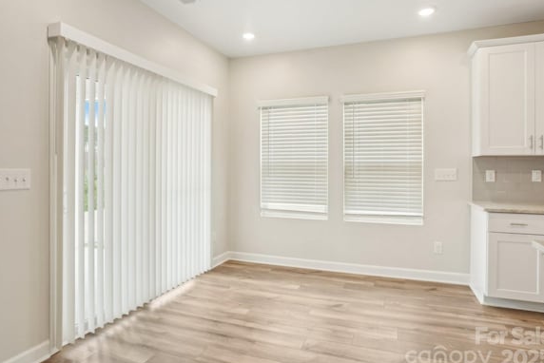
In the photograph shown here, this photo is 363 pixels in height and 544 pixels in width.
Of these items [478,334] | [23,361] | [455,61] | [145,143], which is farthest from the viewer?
[455,61]

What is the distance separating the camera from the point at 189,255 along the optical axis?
378 cm

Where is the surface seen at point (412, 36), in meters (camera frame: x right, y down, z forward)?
(1.57, -1.63, 3.80)

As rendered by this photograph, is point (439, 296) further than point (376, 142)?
No

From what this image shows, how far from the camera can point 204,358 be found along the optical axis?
7.35 feet

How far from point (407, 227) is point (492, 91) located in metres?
1.62

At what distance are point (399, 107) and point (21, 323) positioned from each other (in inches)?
153

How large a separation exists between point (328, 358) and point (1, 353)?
6.53 feet

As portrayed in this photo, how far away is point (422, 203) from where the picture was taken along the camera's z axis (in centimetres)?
381

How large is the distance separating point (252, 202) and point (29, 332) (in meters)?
2.80

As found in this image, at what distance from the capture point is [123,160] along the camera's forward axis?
111 inches

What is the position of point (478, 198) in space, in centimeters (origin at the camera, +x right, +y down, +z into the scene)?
(219, 18, 361)

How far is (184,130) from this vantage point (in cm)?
362

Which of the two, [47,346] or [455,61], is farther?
[455,61]

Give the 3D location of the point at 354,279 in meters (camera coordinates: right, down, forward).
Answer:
(0.93, 1.12, 3.86)

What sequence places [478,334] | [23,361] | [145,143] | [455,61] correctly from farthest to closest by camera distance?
[455,61]
[145,143]
[478,334]
[23,361]

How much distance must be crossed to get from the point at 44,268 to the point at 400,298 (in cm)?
300

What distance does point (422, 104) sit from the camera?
3.78 m

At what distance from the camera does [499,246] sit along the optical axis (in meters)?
3.05

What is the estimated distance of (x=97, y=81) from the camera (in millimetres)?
2563

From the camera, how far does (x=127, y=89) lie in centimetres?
285

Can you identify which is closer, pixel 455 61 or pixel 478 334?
pixel 478 334

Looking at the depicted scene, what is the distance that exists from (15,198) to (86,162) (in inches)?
20.5
